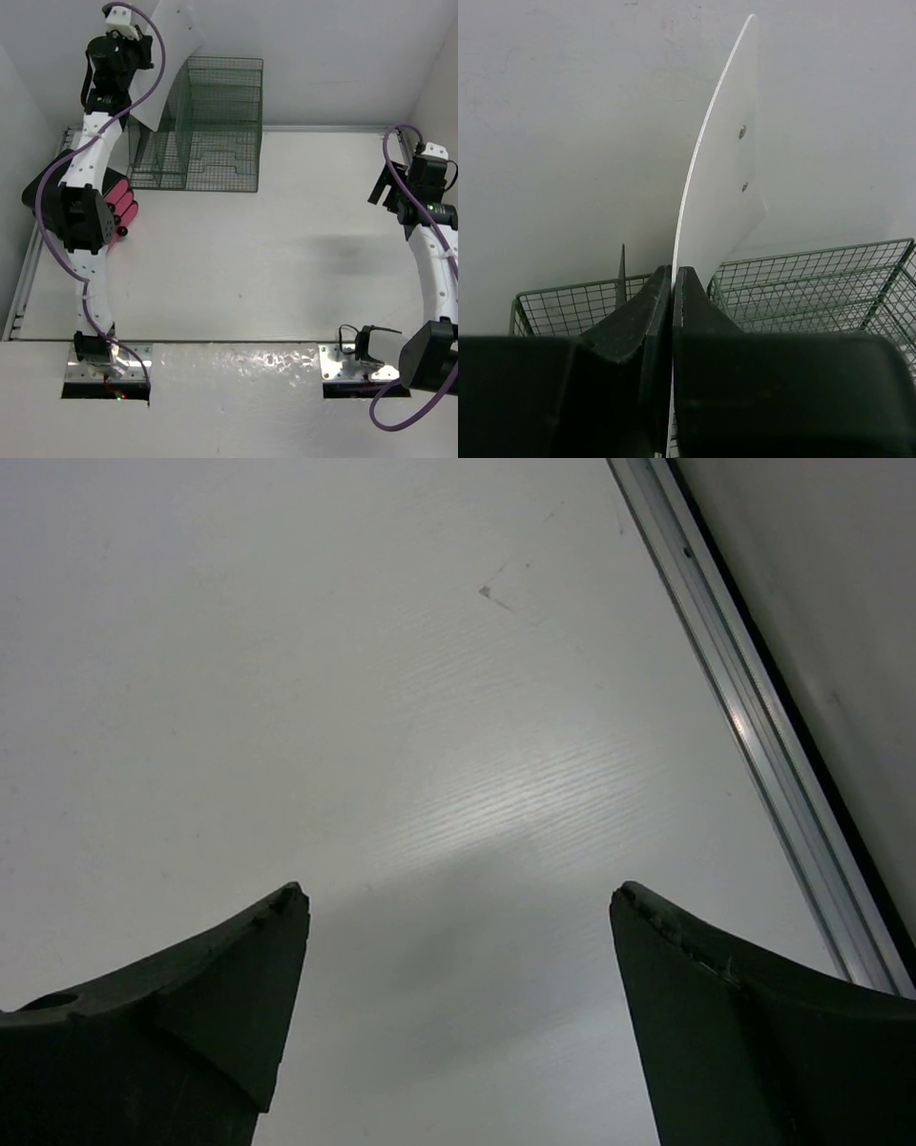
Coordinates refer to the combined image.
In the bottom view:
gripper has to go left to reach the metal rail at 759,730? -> No.
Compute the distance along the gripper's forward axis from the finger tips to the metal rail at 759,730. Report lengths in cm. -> Approx. 18.5 centimeters.
